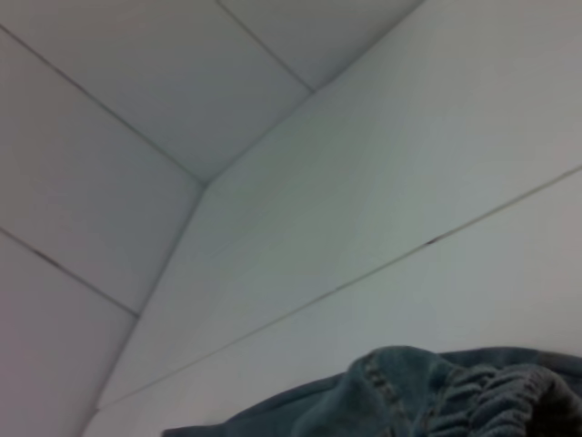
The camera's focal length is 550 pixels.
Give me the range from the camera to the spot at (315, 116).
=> 95.0 cm.
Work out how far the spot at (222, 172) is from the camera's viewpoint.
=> 121.8 cm.
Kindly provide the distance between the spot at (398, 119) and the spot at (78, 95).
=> 75.3 cm.
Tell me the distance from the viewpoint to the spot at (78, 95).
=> 113.7 cm.
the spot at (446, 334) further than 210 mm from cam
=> Yes.
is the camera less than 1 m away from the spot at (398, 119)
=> Yes.
